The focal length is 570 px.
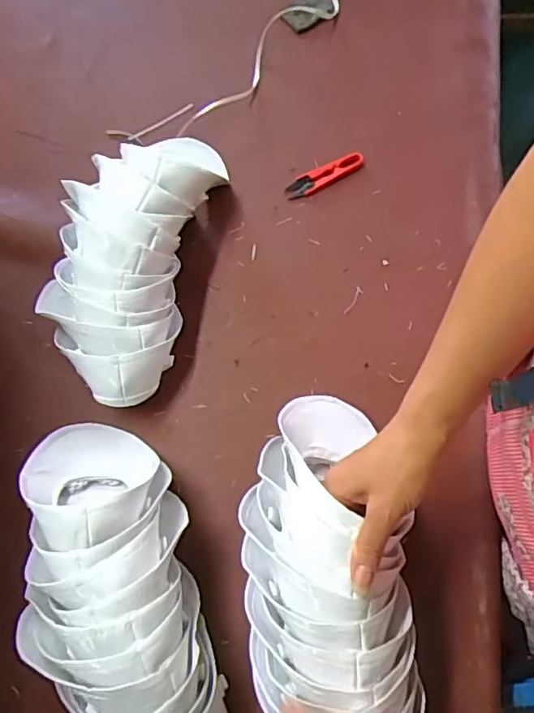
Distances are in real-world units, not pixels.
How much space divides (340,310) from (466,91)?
34.1 cm

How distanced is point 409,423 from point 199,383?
269 mm

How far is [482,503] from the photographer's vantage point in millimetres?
560

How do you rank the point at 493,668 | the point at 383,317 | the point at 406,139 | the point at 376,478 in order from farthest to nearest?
1. the point at 406,139
2. the point at 383,317
3. the point at 493,668
4. the point at 376,478

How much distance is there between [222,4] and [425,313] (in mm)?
610

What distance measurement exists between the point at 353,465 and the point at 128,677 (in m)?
0.243

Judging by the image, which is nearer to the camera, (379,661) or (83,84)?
(379,661)

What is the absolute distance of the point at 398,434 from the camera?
42.7 centimetres

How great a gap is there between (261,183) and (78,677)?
1.813 ft

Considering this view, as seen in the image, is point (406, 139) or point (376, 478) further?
point (406, 139)

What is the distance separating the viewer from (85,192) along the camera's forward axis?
0.575 metres

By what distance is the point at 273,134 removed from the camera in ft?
2.366

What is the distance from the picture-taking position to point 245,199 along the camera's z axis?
69.6cm

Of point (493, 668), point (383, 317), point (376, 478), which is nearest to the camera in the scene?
point (376, 478)

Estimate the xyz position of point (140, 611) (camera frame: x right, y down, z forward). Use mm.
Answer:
(-101, 204, 454)

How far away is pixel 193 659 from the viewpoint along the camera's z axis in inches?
18.66

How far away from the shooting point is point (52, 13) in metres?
0.965

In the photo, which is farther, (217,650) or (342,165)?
(342,165)

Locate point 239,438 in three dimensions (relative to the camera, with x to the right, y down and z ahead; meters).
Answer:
(-0.029, 0.088, 0.603)

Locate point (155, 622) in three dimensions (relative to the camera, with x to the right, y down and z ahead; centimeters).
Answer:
(-9.0, 21.4, 45.7)

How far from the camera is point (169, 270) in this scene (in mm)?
603

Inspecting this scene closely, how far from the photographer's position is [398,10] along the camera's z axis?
0.765m

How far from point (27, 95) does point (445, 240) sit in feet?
1.797
